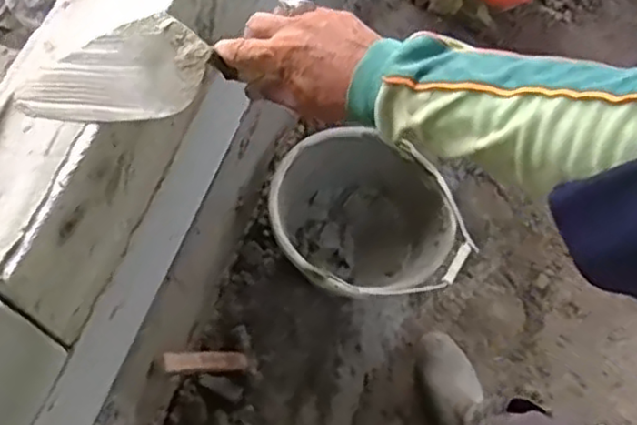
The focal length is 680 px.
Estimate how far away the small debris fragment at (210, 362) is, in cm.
111.9
